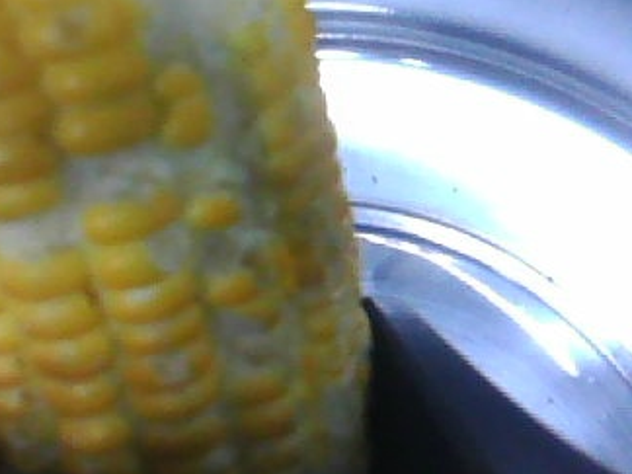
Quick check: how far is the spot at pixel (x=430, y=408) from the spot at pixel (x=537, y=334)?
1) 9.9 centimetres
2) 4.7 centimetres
1)
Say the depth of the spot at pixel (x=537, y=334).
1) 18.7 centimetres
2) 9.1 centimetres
1)
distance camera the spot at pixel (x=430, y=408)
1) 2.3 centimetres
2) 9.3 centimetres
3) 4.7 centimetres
2)
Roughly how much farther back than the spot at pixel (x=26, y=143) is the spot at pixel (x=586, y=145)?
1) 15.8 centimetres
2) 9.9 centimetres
2)
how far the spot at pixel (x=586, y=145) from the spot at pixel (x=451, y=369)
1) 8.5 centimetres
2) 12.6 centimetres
1)
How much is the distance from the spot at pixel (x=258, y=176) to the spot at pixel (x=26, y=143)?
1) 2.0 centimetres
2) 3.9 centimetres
1)
